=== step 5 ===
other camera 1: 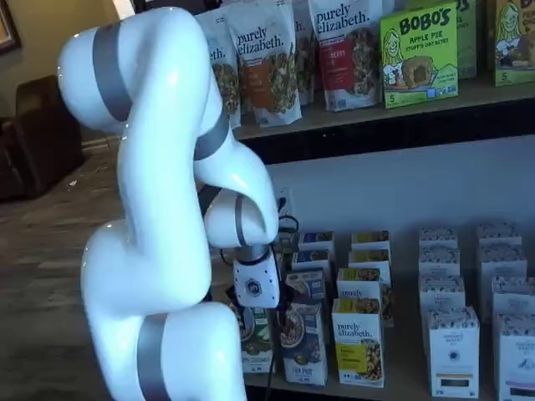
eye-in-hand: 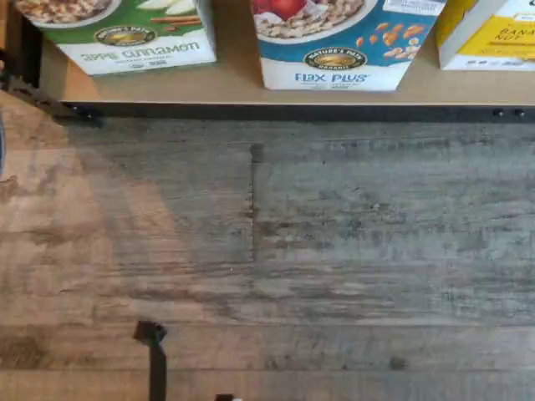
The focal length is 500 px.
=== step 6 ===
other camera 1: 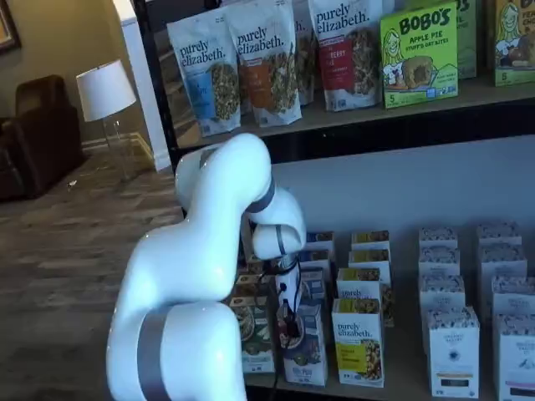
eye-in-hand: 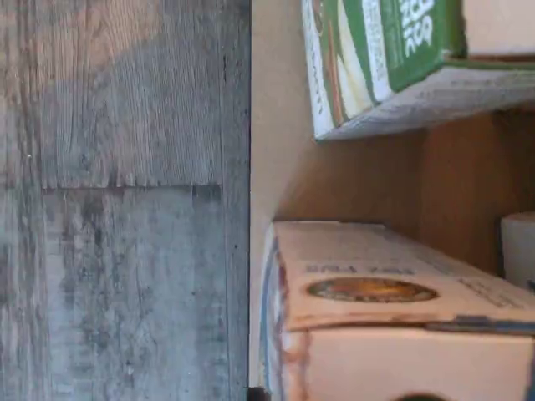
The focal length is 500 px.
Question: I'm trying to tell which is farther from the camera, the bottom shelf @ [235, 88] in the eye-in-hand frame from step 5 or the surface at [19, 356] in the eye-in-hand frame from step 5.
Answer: the surface at [19, 356] in the eye-in-hand frame from step 5

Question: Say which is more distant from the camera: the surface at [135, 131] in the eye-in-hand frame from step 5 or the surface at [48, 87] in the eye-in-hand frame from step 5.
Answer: the surface at [135, 131] in the eye-in-hand frame from step 5

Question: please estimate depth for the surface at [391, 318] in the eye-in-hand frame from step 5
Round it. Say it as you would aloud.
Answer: fifty-five centimetres

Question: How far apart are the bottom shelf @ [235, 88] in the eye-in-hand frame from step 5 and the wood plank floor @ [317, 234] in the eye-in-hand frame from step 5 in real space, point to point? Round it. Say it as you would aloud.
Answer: eighteen centimetres

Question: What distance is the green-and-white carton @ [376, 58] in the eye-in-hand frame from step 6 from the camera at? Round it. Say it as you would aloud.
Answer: thirteen centimetres

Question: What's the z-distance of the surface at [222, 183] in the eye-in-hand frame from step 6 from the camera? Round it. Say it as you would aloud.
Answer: thirty-seven centimetres

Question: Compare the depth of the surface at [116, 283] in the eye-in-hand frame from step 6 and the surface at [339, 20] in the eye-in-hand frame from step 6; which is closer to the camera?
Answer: the surface at [339, 20] in the eye-in-hand frame from step 6

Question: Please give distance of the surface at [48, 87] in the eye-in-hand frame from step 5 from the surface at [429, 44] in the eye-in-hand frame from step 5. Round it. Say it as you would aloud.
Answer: thirty-seven centimetres

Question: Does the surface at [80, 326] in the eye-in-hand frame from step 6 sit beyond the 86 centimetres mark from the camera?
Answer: nope

